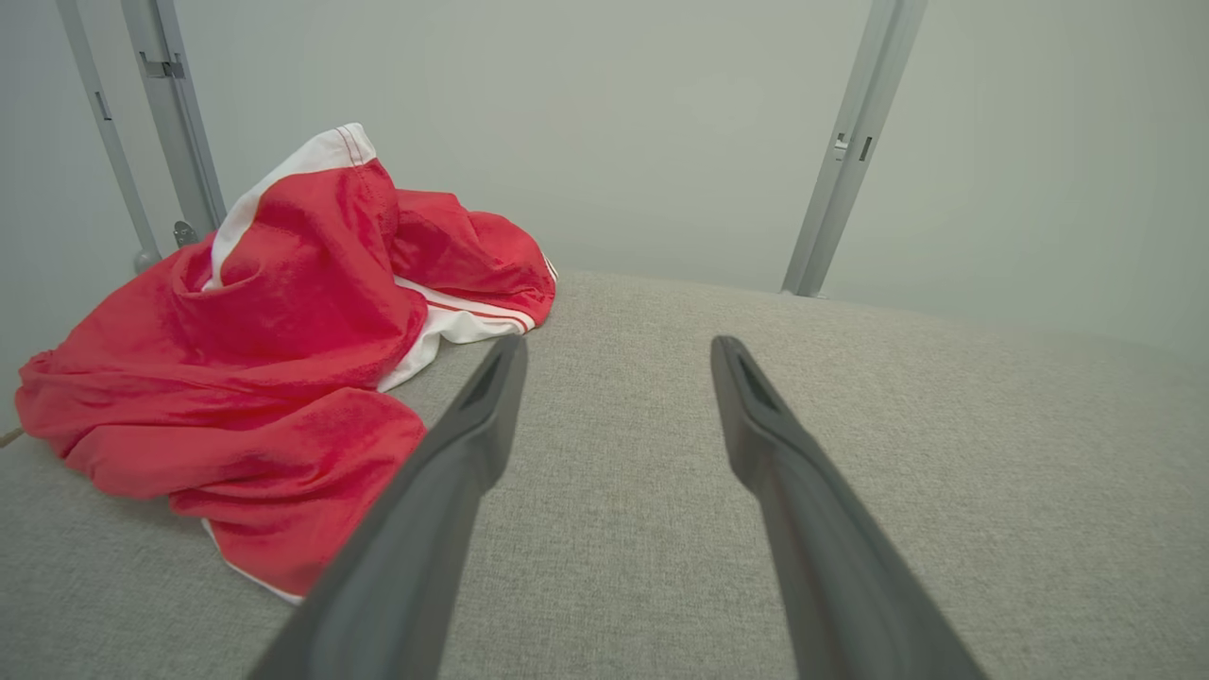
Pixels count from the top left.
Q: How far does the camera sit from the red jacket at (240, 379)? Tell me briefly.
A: In this image, the depth of the red jacket at (240, 379) is roughly 228 millimetres.
